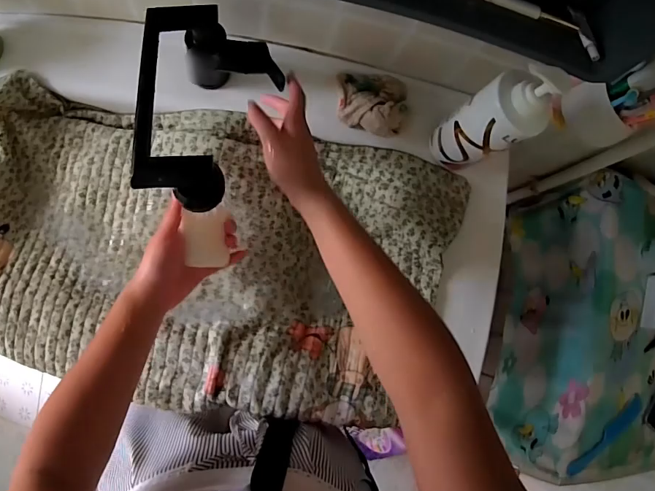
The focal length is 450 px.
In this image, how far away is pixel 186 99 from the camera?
562mm

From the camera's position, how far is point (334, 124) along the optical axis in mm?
583

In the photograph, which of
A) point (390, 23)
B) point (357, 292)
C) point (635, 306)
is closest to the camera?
point (357, 292)

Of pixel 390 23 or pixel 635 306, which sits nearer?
pixel 390 23

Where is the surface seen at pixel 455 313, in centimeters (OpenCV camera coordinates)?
(17.7, 9.5, 59.5)

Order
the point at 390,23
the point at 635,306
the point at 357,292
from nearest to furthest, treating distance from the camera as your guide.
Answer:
the point at 357,292 < the point at 390,23 < the point at 635,306

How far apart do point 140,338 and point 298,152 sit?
24.2 centimetres

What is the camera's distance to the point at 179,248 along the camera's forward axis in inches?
17.95

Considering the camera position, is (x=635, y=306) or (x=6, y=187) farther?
(x=635, y=306)

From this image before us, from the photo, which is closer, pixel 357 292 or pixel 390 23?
pixel 357 292

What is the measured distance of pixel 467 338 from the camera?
0.598 m

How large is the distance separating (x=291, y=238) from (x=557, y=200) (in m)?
0.591

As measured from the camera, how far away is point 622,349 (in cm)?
68.3

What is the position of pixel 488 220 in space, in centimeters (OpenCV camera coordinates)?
(23.4, -3.1, 61.9)

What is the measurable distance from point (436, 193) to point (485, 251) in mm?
110

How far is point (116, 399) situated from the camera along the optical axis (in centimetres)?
36.6

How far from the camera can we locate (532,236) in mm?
922

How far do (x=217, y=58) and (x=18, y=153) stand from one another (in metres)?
0.337

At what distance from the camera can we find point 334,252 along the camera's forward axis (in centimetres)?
42.5

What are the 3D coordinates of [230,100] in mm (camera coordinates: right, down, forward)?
(-126, -194, 565)

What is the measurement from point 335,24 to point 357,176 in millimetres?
209

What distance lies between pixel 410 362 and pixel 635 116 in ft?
1.412

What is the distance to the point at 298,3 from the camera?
492mm
